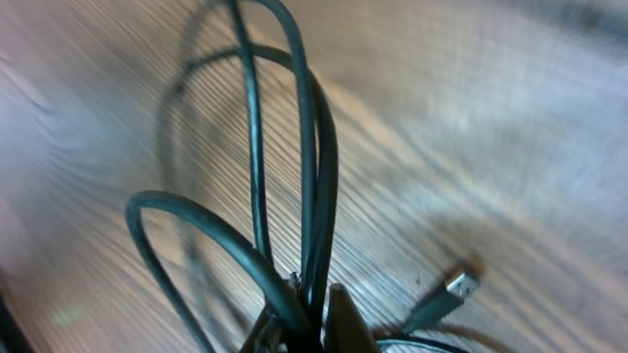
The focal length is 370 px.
When you look at this photo, can you tell me which of the two, the spot at pixel 426,38 or the spot at pixel 92,135, is positioned farther away from the camera that took it?
A) the spot at pixel 426,38
B) the spot at pixel 92,135
Answer: B
So how far is the spot at pixel 381,185 from the spot at pixel 164,263?
A) 4.2 in
B) 7.2 in
Answer: B
Estimate the camera's range to the spot at pixel 280,91.
A) 13.8 in
B) 4.6 in
C) 6.7 in
D) 9.6 in
Answer: D
Let me check the distance from the spot at pixel 426,38 to the spot at pixel 29,42.
A) 15.7 in
B) 7.2 in
Answer: A
Quick one: depth of the spot at pixel 29,42?
A) 23.4 in
B) 6.0 in
C) 9.5 in
D) 14.9 in
Answer: D
Tell me the distance from the viewpoint to the spot at pixel 164,263.
A) 24.0 in
B) 16.6 in
C) 11.5 in
Answer: C
